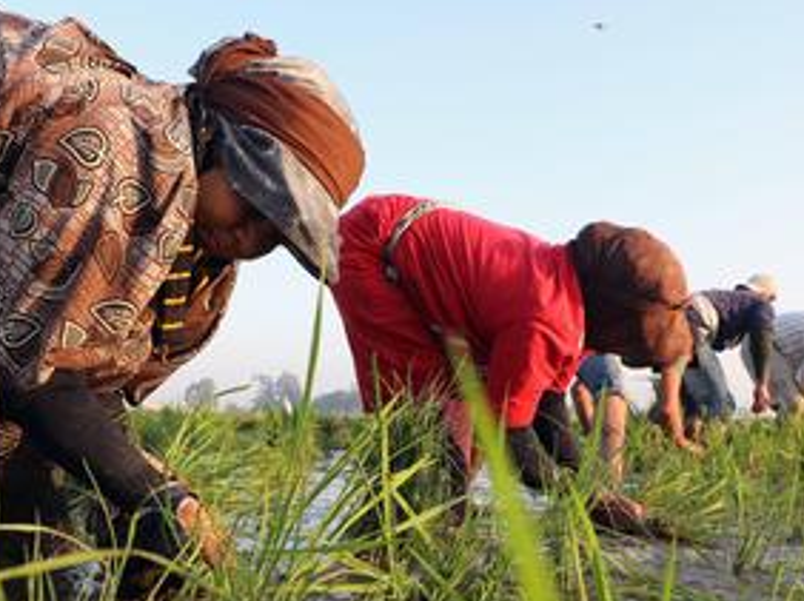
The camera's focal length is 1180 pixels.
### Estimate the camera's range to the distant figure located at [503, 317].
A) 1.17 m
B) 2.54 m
B

